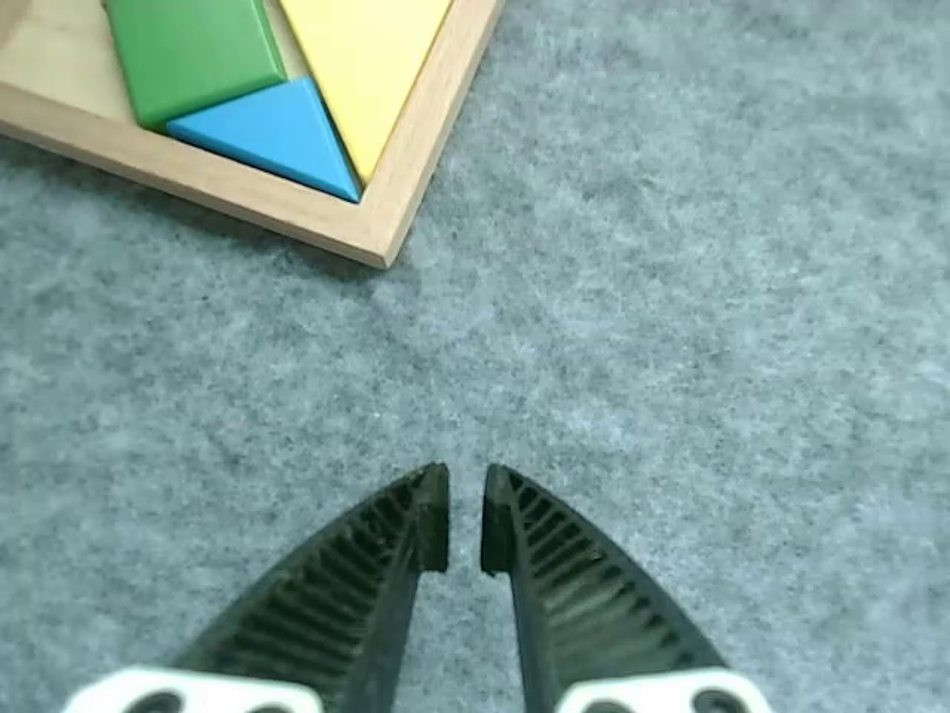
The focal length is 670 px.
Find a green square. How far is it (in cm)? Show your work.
Position in the image: (193, 55)
Edges: (123, 68), (269, 27)
Span in pixels = sqrt((269 - 123)**2 + (68 - 27)**2) = 152 px
Physical span ~ 3.4 cm
Depth = focal length * physical span / span in pixels = 670 * 3.4 / 152 = 15.0 cm
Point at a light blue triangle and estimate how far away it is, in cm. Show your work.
Position in the image: (275, 129)
Edges: (261, 169), (292, 80)
Span in pixels = sqrt((292 - 261)**2 + (169 - 80)**2) = 94 px
Physical span ~ 2.2 cm
Depth = focal length * physical span / span in pixels = 670 * 2.2 / 94 = 15.7 cm
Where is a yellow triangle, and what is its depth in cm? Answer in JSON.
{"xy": [364, 48], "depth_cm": 15.8}
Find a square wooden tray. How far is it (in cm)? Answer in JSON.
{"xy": [64, 103], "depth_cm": 15.2}
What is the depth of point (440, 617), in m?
0.14
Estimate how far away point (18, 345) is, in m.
0.15
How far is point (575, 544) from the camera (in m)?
0.10
